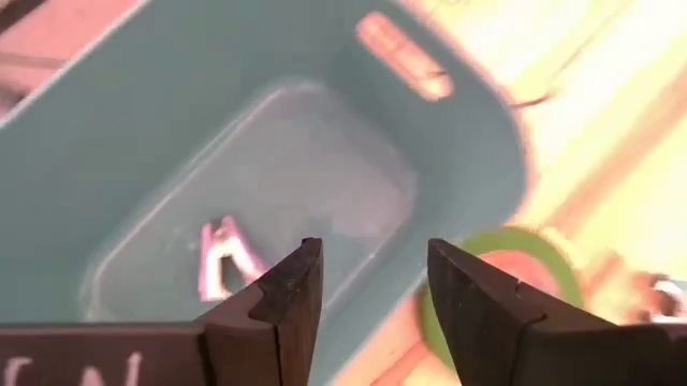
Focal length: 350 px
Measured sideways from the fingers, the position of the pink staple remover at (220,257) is 10 centimetres to the left.
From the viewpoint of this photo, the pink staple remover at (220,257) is 24 centimetres away.
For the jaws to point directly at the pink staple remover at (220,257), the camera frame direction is down.
